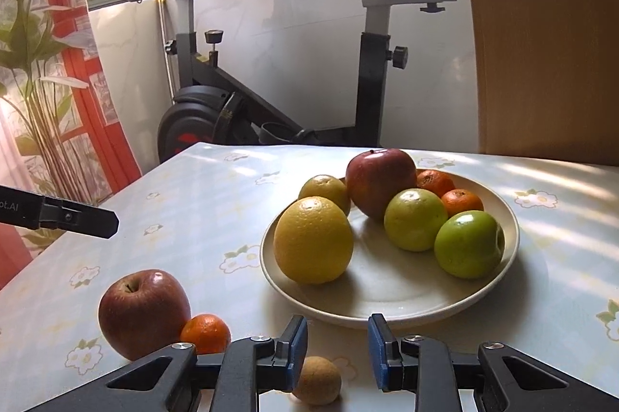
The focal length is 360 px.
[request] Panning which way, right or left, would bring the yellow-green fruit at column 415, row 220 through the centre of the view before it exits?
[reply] right
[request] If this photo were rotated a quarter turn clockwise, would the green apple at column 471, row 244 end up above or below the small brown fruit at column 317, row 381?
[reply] below
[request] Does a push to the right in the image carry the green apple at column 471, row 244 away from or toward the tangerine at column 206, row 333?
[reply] away from
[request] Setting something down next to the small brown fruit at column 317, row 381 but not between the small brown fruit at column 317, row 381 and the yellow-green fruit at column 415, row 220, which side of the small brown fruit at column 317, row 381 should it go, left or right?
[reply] left
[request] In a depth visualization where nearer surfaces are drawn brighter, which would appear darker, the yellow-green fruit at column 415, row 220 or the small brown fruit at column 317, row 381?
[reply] the yellow-green fruit
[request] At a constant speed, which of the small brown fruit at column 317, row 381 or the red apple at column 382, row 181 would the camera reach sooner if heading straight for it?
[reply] the small brown fruit
